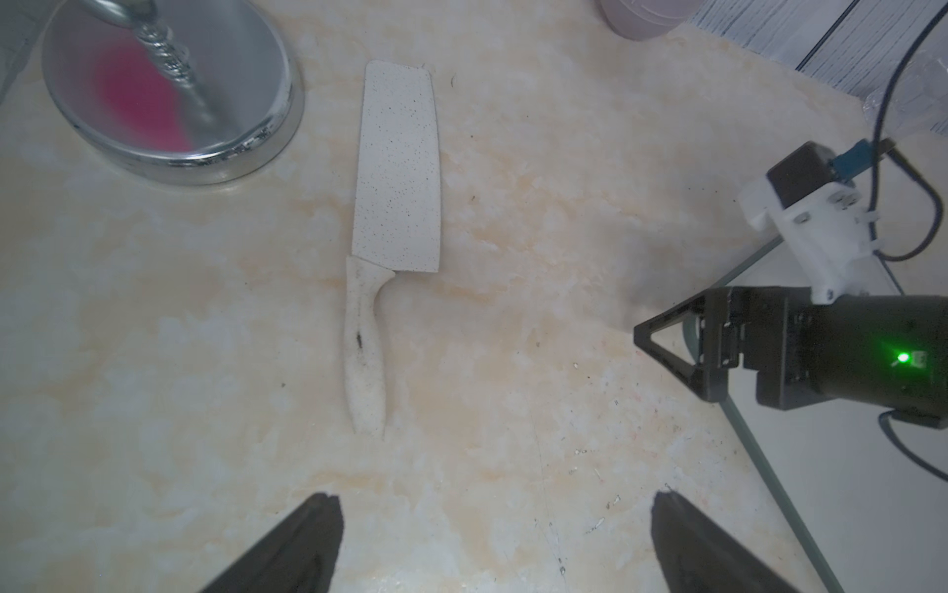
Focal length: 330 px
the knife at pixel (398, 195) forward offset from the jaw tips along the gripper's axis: 210 millimetres
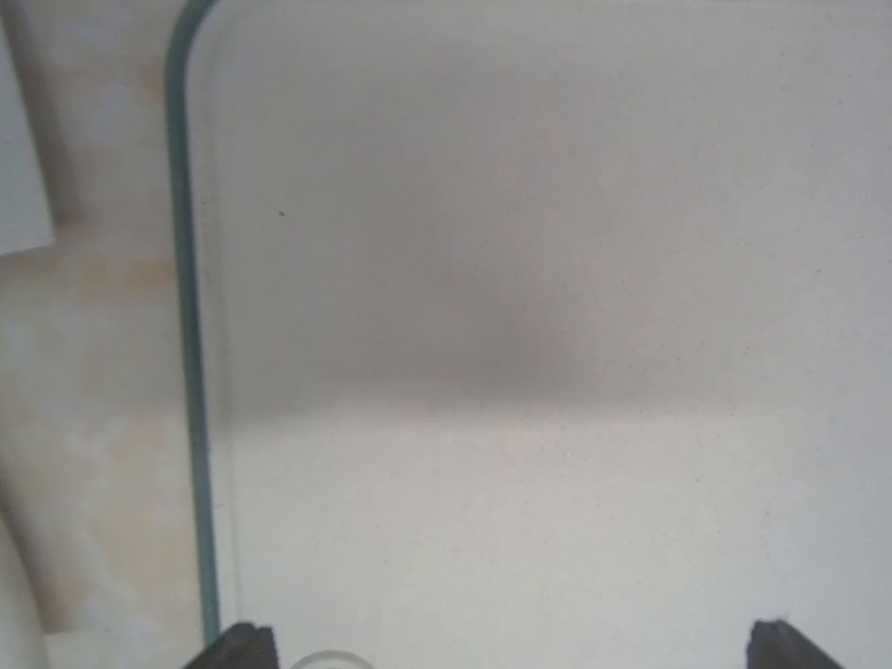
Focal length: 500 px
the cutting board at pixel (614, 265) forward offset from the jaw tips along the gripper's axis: 80 millimetres
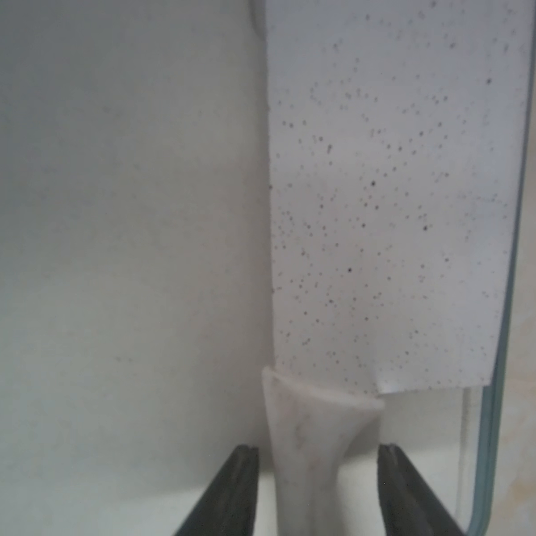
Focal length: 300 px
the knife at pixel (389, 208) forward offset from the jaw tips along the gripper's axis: 20 millimetres
